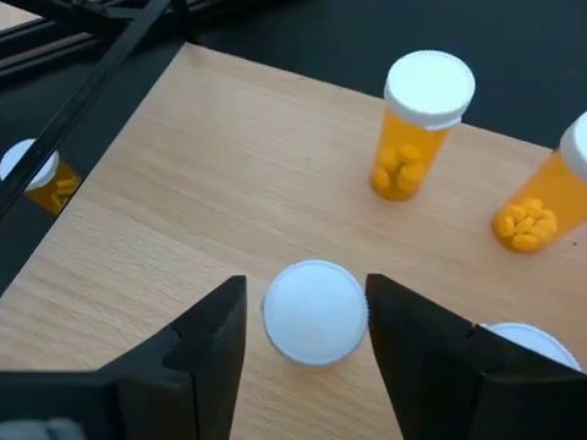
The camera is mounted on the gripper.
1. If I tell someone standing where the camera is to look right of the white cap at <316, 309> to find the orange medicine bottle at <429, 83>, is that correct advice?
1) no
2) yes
2
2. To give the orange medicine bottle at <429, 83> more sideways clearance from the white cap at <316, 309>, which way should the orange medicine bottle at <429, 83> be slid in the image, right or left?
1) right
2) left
1
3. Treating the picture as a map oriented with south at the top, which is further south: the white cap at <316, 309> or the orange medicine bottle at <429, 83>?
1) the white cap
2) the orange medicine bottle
2
